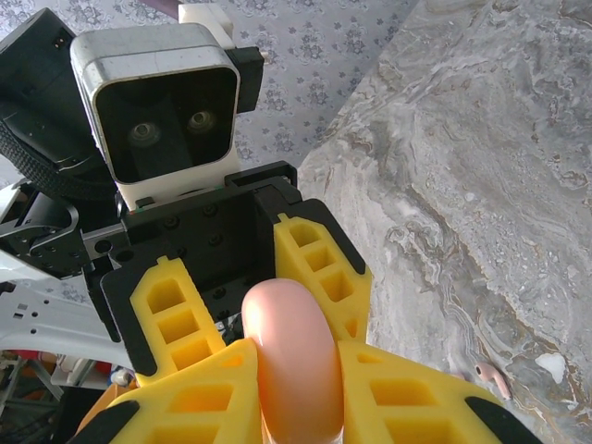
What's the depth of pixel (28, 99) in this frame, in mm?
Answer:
Approx. 157 millimeters
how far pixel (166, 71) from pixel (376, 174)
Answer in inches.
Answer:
Approx. 17.9 inches
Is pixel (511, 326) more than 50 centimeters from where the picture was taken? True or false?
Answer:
False
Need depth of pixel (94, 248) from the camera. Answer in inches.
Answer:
Approx. 5.4 inches
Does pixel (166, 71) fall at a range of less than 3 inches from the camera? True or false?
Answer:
False
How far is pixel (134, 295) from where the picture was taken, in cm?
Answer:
Approx. 11.4 centimeters
